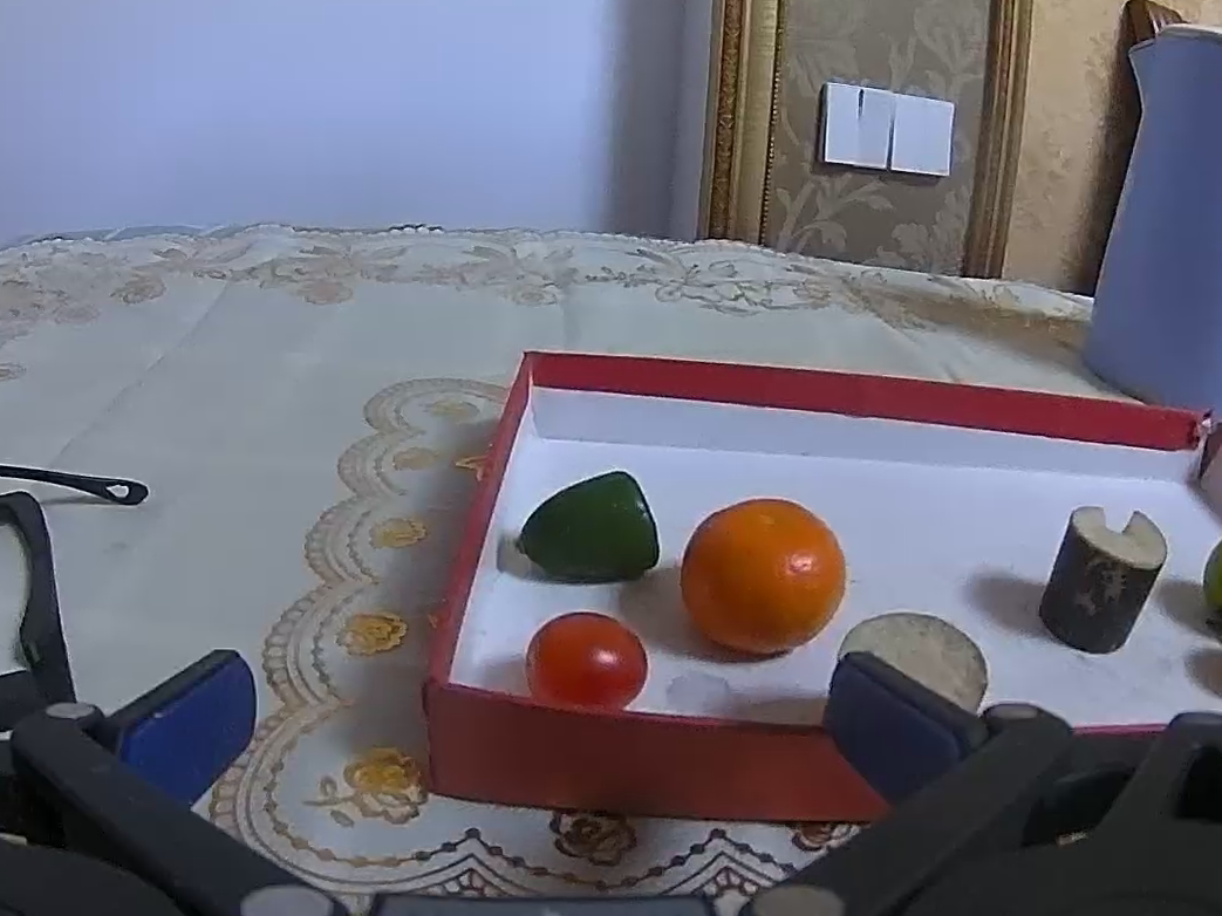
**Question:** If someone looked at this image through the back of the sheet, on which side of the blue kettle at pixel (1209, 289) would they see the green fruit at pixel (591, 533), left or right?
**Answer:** right

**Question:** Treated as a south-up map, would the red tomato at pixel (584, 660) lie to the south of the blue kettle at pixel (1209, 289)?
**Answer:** no

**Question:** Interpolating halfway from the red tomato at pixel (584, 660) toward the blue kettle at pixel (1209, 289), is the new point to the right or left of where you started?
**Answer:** right

